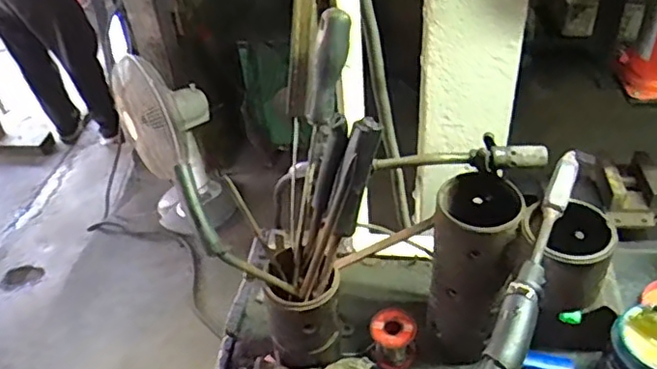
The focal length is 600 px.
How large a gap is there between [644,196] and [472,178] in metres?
0.61

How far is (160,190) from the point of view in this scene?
2557 mm

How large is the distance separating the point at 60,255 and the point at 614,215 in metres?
2.30

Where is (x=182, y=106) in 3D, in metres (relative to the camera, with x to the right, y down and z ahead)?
(-0.517, -0.276, 2.151)

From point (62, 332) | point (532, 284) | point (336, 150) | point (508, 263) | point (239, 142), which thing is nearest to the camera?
point (532, 284)

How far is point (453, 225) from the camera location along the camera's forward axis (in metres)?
0.61

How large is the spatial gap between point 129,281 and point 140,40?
0.88 metres

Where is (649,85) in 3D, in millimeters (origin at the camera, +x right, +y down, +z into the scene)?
(523, -161, 955)

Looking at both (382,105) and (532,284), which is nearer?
(532,284)

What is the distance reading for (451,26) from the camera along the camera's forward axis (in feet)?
2.65

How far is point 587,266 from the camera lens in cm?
55.2

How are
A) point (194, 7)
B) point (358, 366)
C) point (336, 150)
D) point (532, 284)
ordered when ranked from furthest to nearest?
1. point (194, 7)
2. point (358, 366)
3. point (336, 150)
4. point (532, 284)

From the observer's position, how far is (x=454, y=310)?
2.264 ft

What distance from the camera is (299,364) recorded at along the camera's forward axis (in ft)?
2.28

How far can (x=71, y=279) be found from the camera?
85.88 inches

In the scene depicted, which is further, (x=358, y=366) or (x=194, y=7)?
(x=194, y=7)

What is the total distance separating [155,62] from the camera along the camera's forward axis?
223.9 cm

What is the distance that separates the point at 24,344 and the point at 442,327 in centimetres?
169.1

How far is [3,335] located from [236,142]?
1.14 meters

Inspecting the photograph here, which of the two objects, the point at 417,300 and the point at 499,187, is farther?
the point at 417,300

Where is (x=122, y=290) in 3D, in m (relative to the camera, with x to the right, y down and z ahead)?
(-0.706, 0.363, 2.106)

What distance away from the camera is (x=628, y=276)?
0.81 meters

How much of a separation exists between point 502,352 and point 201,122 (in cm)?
189.5
